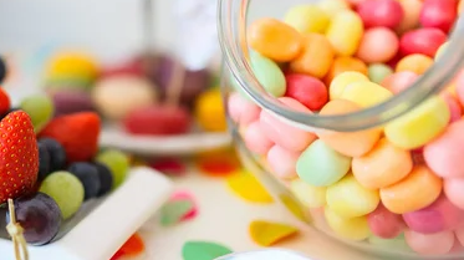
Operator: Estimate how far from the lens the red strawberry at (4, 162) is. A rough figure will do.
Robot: Roughly 41 cm from the viewpoint.
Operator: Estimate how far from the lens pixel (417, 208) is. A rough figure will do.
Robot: Roughly 41 cm from the viewpoint.
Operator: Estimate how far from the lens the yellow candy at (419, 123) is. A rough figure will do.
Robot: Roughly 39 cm from the viewpoint.
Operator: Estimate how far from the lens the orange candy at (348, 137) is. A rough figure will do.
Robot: Roughly 40 cm from the viewpoint.
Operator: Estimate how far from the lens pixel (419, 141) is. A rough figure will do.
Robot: Roughly 39 cm from the viewpoint.
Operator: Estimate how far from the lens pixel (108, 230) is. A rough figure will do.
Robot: Roughly 44 cm from the viewpoint.
